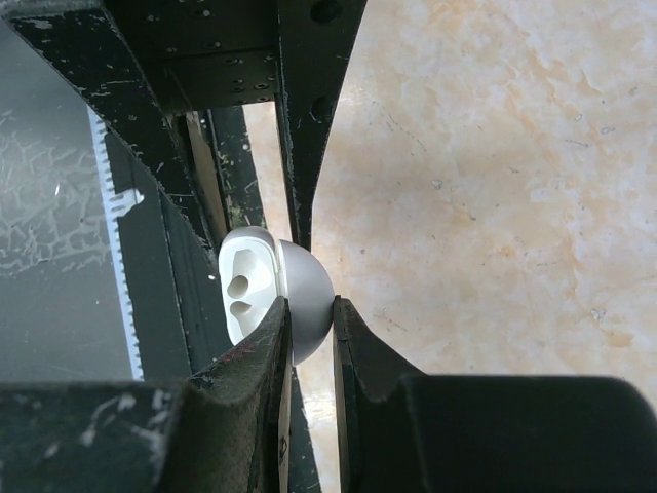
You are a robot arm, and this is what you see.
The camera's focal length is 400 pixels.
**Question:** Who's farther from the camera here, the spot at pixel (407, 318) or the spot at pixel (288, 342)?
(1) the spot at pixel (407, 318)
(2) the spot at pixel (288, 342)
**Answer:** (1)

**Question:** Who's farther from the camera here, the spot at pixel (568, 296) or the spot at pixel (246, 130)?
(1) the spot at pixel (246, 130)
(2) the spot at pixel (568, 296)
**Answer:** (1)

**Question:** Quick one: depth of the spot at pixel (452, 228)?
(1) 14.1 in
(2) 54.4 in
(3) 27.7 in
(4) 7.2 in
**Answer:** (1)

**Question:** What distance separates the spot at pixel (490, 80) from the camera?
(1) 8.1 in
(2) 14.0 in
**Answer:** (2)

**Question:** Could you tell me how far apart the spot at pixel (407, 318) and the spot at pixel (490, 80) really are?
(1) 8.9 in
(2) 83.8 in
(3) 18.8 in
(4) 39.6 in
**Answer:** (1)

